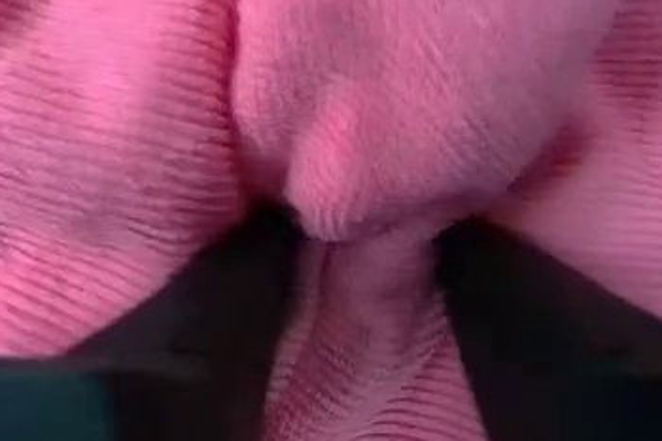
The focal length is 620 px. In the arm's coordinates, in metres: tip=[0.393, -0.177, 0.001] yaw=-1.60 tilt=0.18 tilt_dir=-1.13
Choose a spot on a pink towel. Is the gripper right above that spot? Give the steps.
Pink towel: at (348, 231)
Going straight down, the gripper lands at: (370, 238)
Offset right in the picture: about -0.007 m
Offset up in the picture: about 0.009 m
Picture right, in the arm's axes = (cos(yaw), sin(yaw)) = (cos(-1.60), sin(-1.60)) = (-0.029, -1.000)
Picture up, in the arm's axes = (-sin(yaw), cos(yaw)) = (1.000, -0.029)
Move = offset right * picture right + offset up * picture up = -0.007 * (-0.029, -1.000) + 0.009 * (1.000, -0.029) = (0.009, 0.007) m
Target = tip + move = (0.393, -0.177) + (0.009, 0.007) = (0.402, -0.170) m
Length of the move = sqrt(0.009^2 + 0.007^2) = 0.011 m
Lined up (within 0.02 m)? 0.011 < 0.02, so yes
